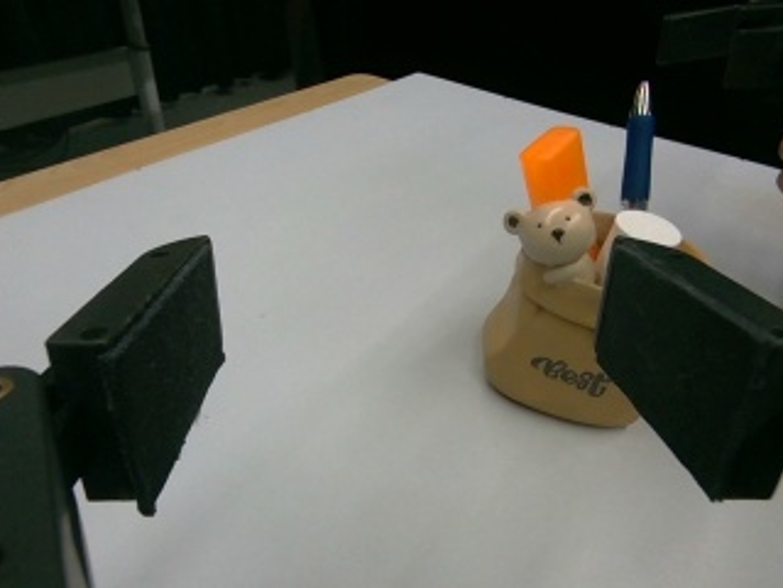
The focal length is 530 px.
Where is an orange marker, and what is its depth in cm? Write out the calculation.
Pixel: (554, 162)
Opposite edges: (524, 171), (584, 157)
Size in pixels = √((584 − 524)² + (171 − 157)²) = 62 px
True size ≈ 2.5 cm
Distance = focal length × true size / size in pixels = 530 × 2.5 / 62 = 21.4 cm
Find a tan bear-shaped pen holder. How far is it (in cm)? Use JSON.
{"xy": [556, 361], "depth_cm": 22.8}
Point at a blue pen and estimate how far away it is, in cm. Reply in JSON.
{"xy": [637, 140], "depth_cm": 24.0}
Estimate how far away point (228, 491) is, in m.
0.213
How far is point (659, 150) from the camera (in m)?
0.518
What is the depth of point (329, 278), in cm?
33.1
